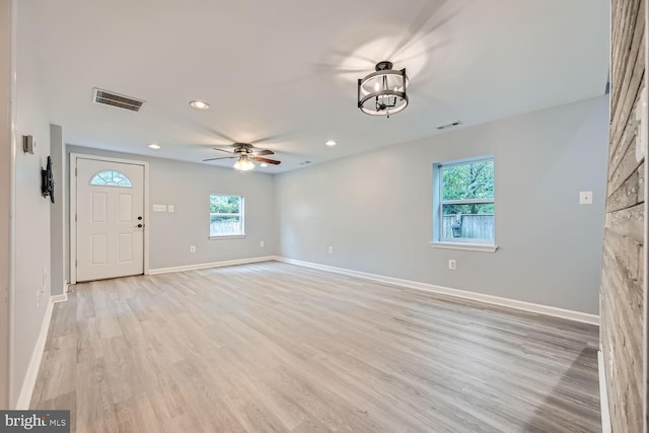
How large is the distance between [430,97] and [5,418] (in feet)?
11.8

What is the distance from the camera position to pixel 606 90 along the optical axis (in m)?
2.62

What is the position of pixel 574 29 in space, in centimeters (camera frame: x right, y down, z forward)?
(163, -122, 179)

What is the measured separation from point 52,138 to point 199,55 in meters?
2.93

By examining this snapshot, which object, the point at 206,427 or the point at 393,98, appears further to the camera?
the point at 393,98

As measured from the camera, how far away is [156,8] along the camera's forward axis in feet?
5.24

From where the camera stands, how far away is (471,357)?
2.15 metres

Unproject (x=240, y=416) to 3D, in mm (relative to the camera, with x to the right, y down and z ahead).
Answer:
(-471, 1124, 1542)

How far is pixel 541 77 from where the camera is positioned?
239cm

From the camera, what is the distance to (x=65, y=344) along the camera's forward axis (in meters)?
2.39

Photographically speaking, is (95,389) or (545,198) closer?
(95,389)

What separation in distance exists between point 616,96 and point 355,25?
138 cm

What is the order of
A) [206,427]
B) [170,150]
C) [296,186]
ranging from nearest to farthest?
[206,427] → [170,150] → [296,186]

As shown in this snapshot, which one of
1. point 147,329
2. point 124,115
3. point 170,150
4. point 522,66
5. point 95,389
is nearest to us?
point 95,389

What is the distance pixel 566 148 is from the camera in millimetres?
2945

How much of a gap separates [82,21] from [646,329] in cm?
274

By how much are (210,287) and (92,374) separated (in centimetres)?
241

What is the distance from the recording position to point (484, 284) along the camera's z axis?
139 inches

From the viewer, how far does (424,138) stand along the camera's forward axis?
4.12 m

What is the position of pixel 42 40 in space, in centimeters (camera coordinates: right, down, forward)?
(-190, -119, 184)

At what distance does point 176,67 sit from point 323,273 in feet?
13.5

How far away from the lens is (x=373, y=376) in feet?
6.24

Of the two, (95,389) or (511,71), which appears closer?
(95,389)
